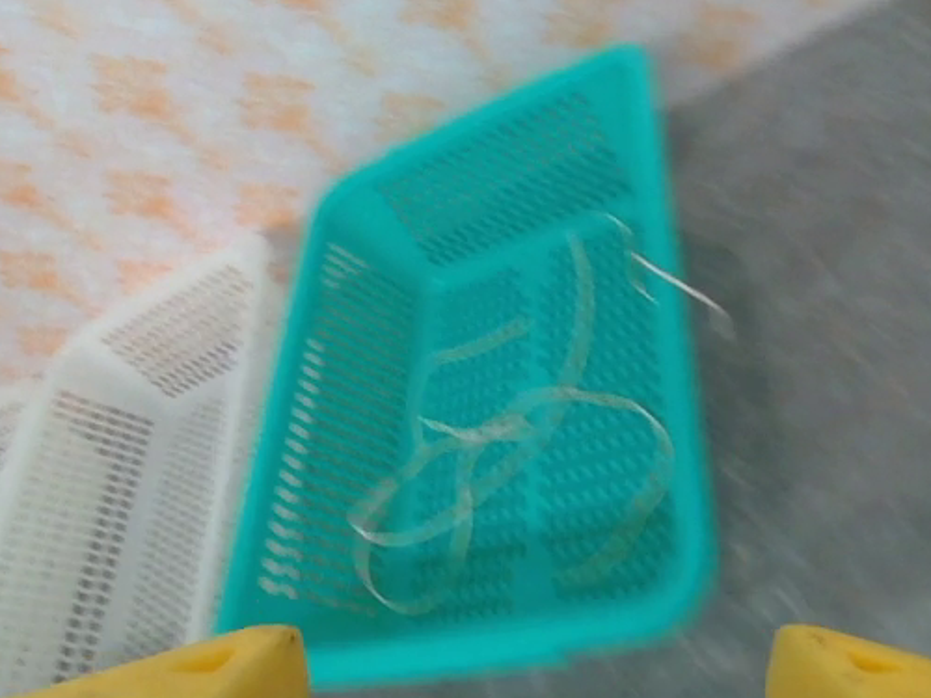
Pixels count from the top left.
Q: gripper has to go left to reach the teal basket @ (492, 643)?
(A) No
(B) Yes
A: B
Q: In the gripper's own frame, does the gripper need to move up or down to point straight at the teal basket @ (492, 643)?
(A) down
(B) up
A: A
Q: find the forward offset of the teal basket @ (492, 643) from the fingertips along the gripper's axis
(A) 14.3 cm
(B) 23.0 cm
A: A
